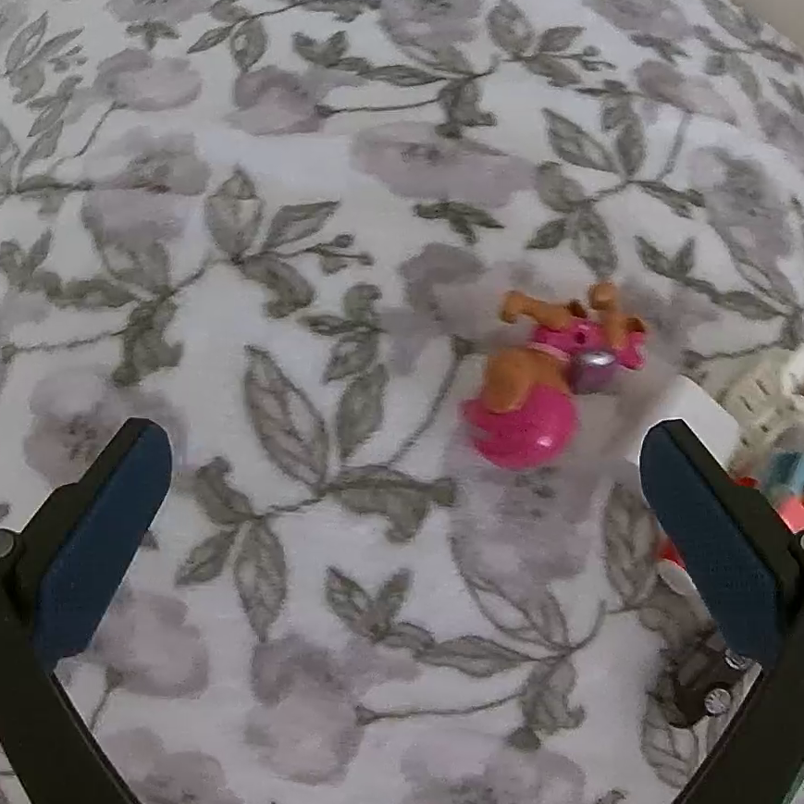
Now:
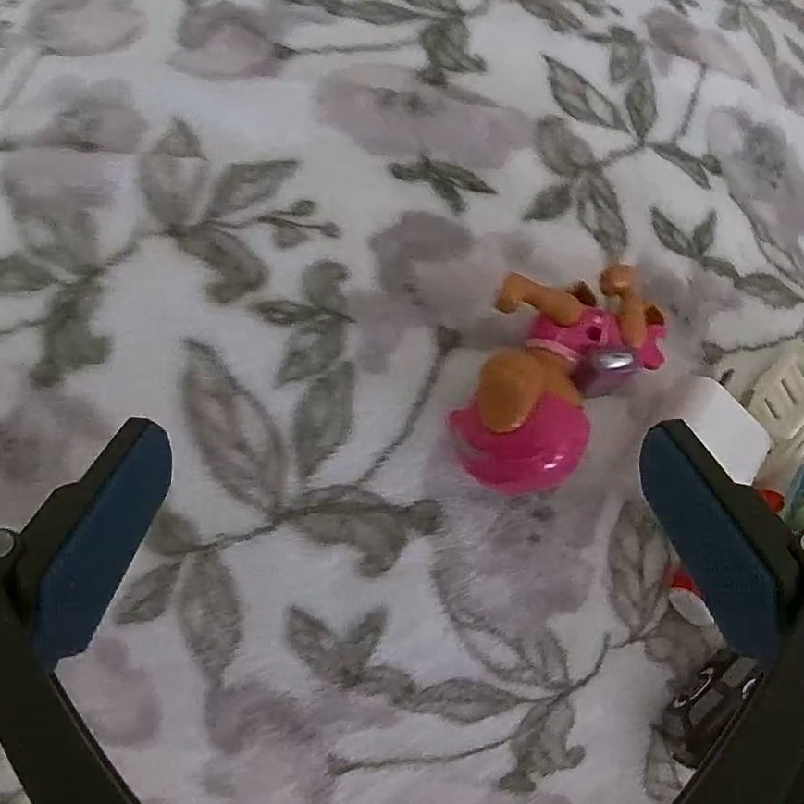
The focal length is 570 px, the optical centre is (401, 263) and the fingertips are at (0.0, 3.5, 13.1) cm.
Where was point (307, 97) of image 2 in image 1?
[345, 150]
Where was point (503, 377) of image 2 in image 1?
[502, 369]
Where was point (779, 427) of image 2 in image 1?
[751, 419]
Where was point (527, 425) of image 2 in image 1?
[524, 408]
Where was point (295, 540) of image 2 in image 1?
[335, 511]
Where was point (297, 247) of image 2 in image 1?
[339, 273]
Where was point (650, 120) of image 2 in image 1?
[638, 161]
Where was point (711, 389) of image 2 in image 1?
[687, 387]
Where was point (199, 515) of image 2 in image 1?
[255, 490]
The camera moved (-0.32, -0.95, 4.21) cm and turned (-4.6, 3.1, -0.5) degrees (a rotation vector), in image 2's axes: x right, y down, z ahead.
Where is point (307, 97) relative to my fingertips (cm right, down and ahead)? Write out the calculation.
Match in image 1: (345, 150)
Lens distortion: small
With the camera's turn undone = (345, 150) rotated by (4.6, -3.1, 0.5) degrees = (313, 100)
Shift in x = 313 - 307 = 6 px, too small to triangulate
Depth by eye: about 19.9 cm
Right of the camera: about -3.4 cm
Down from the camera: about -6.0 cm
From the fingertips = (right, down, depth) - fingertips = (-3.4, -6.0, 19.9) - (0.0, 3.5, 13.1) = (-3.4, -9.5, 6.8) cm
Would the fingertips close on that exact spot? no
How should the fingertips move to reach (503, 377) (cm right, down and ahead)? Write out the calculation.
Match in image 1: (502, 369)
Lens distortion: small
With the camera's turn undone = (502, 369) rotated by (4.6, -3.1, 0.5) degrees = (469, 322)
Shift in y = 322 - 377 = -55 px
Pixels from centre = 322 - 263 = 59 px
Depth = (focal length * move down - pixels from centre * move ahead) / shift = (570 * (-0.95) - 59 * 4.21) / (-55) = (-541.5 - 248.39) / (-55) = -789.89 / (-55) = 14.4 cm
Right of the camera = (x - centre x) * depth / focal length = (503 - 401) * 14.4 / 570 = 2.6 cm
Down from the camera = (y - centre y) * depth / focal length = (377 - 263) * 14.4 / 570 = 2.9 cm
From the fingertips = (right, down, depth) - fingertips = (2.6, 2.9, 14.4) - (0.0, 3.5, 13.1) = (2.6, -0.6, 1.3) cm
Would the fingertips close on that exact spot? maybe
